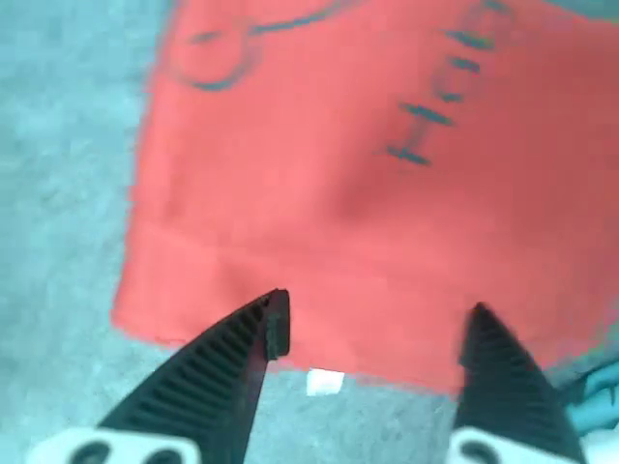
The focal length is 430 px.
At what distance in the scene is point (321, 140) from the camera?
15.6 centimetres

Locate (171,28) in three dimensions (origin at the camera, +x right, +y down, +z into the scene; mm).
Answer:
(-48, -66, 142)

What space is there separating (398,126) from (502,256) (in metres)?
0.069

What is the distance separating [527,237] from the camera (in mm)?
171

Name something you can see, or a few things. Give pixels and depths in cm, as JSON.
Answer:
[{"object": "small white tag", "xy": [325, 384], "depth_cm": 20.4}]

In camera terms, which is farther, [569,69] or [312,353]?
[312,353]

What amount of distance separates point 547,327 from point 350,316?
85mm

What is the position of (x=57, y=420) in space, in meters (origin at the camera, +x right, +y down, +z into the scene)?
(-0.130, 0.094, 0.217)

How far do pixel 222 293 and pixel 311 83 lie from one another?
0.306 feet

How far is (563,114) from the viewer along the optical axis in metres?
0.151

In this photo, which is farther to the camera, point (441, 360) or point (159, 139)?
point (441, 360)

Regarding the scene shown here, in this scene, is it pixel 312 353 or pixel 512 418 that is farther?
pixel 312 353

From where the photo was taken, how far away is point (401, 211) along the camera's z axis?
0.550 feet

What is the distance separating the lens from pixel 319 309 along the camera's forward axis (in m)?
0.188

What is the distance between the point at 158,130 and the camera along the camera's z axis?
0.156 m

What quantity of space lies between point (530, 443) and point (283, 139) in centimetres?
11.8

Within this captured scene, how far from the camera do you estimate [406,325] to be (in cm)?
19.0

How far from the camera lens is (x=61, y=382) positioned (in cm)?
20.7
